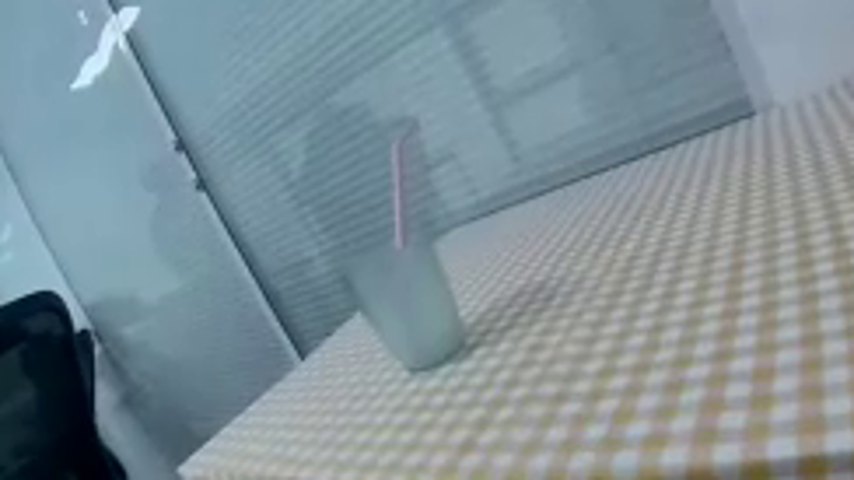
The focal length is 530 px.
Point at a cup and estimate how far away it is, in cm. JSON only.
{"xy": [400, 289], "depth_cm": 37.7}
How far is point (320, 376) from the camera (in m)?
0.507
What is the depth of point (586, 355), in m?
0.303
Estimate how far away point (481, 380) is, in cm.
33.9
